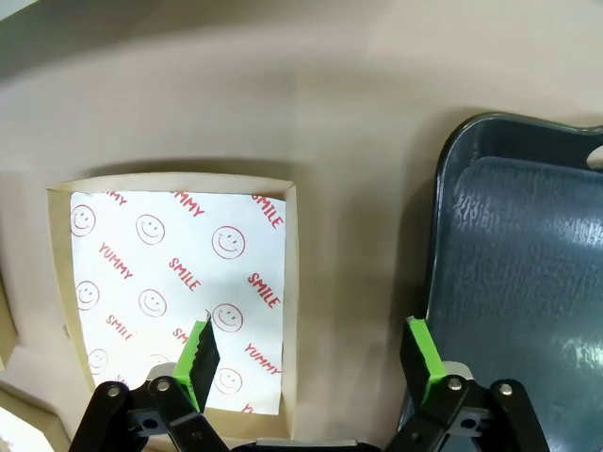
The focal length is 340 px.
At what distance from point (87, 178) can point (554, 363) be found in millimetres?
307

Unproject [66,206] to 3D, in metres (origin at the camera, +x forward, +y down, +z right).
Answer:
(0.159, -0.015, -0.135)

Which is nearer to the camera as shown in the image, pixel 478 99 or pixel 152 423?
pixel 152 423

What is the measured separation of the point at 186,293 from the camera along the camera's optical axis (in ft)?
0.577

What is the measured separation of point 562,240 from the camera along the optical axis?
0.517 ft

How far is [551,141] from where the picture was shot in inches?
5.19

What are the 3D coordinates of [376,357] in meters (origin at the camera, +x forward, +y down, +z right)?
(0.182, 0.070, 0.040)

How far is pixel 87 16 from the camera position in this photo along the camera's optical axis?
141 millimetres

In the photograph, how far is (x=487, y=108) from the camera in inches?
5.74

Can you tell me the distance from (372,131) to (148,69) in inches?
4.63

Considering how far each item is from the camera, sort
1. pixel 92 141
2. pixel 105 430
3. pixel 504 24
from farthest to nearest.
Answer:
pixel 92 141
pixel 504 24
pixel 105 430

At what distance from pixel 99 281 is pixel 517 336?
252 millimetres

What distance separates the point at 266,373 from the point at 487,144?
0.169 m

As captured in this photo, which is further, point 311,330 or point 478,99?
point 311,330

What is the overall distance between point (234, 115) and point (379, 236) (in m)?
0.092

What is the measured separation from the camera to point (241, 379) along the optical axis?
0.617 ft

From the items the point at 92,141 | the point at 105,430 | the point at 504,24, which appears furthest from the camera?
the point at 92,141

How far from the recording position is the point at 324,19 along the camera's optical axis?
14.0 cm

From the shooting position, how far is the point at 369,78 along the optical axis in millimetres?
147

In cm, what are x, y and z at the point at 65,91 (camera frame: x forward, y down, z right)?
(15.2, -8.3, -14.0)

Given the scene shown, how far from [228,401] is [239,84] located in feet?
0.597

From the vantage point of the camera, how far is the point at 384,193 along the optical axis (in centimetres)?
16.0

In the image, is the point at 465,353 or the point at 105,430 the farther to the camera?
the point at 465,353
